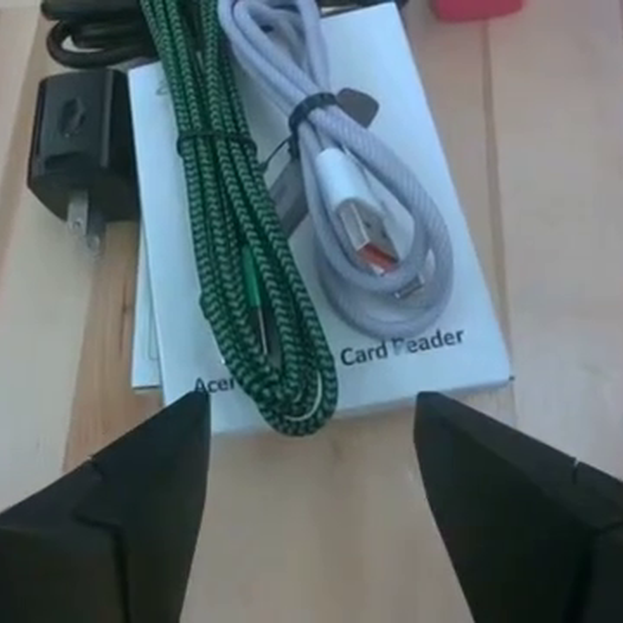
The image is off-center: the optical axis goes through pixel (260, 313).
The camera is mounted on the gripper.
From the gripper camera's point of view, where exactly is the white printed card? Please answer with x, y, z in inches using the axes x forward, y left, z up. (5.4, -2.0, -0.1)
